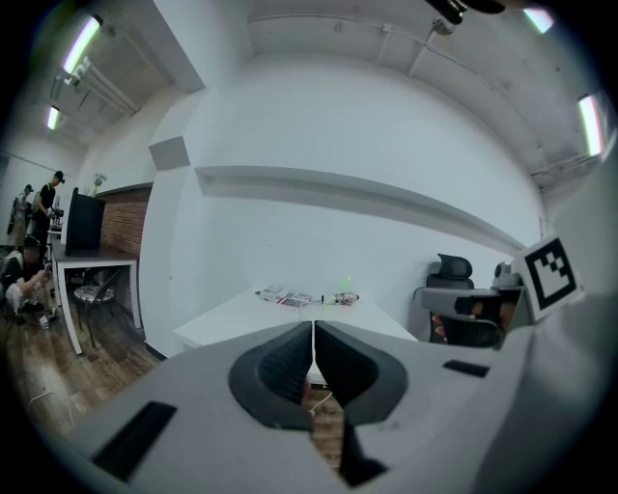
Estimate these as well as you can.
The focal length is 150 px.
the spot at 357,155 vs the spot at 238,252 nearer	the spot at 357,155
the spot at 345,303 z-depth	79 cm
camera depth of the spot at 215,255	89 cm
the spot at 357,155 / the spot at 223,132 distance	91 cm
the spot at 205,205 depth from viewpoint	91 cm
